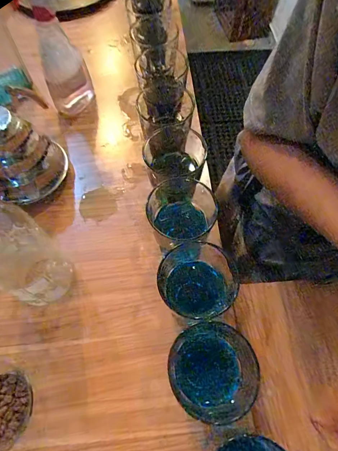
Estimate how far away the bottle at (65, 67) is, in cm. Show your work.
Endpoints: (49, 21), (79, 113)
Real size ~ 18.8 cm
Size in pixels = sqrt((79 - 49)**2 + (113 - 21)**2) = 97 px
Focal length ~ 290 px
Distance = focal length * real size / size in pixels = 290 * 18.8 / 97 = 56.2 cm
